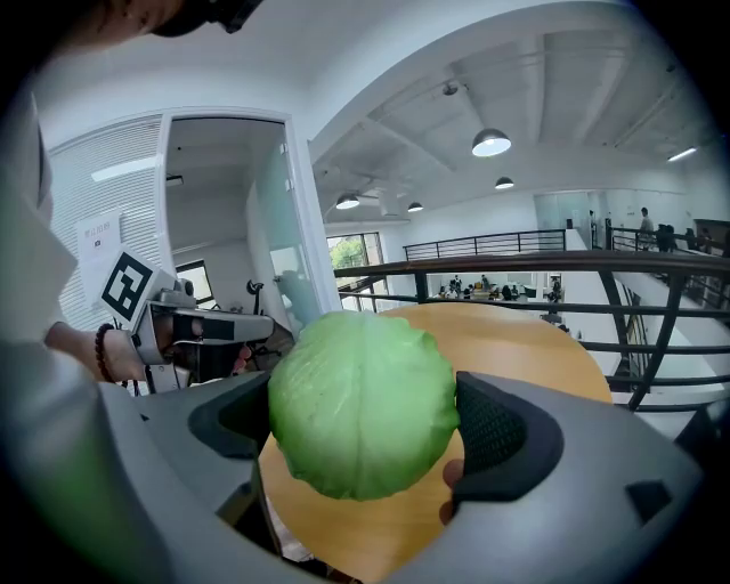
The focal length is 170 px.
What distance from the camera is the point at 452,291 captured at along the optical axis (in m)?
5.621

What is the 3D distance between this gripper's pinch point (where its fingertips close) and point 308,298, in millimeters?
1458

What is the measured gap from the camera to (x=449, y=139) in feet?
10.799

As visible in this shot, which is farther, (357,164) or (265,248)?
(357,164)

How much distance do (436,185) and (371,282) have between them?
4.341 meters

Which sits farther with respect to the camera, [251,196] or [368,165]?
[368,165]

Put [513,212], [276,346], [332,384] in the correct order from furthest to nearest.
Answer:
[513,212], [276,346], [332,384]

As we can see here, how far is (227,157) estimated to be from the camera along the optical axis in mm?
2044

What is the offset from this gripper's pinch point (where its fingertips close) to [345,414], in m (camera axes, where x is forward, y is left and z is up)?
(-0.049, 0.000, 0.005)

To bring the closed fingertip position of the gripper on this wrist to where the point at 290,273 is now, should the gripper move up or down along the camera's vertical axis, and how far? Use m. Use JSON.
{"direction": "up", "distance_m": 0.206}

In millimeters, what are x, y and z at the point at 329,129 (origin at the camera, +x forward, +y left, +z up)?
(1091, 285, 1293)

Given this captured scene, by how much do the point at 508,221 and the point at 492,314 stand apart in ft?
19.374

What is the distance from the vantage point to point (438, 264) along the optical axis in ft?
2.859

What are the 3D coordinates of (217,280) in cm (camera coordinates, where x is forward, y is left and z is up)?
(312.2, 323.1, 18.4)

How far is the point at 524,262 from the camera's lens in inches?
22.43

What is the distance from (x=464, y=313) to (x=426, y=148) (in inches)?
191.30

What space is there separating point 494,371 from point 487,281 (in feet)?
19.238

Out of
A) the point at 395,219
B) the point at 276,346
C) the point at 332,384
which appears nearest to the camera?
the point at 332,384

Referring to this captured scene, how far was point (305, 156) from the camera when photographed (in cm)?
118.0

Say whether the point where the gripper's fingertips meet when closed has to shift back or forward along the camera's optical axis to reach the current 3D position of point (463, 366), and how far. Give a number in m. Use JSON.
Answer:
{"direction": "forward", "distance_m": 0.310}

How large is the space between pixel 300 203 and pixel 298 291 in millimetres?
815

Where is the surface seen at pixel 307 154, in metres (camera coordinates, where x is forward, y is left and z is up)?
(1.186, 0.472, 1.116)

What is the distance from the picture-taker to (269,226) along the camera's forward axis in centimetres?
174.4

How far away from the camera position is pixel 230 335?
144 mm

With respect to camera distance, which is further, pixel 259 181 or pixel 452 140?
pixel 452 140

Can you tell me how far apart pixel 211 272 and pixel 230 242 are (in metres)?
0.779

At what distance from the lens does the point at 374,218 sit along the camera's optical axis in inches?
229.26
